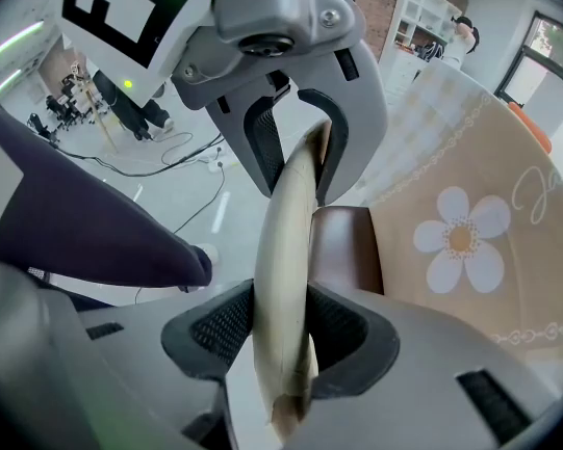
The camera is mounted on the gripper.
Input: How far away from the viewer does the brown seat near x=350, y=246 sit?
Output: About 0.374 m.
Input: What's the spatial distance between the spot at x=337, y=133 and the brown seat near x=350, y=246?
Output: Straight line: 0.348 m.
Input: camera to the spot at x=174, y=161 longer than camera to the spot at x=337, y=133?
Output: yes
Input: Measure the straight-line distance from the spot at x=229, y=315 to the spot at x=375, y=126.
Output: About 0.125 m apart.
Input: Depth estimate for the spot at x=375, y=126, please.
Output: The camera is 0.063 m from the spot at x=375, y=126.
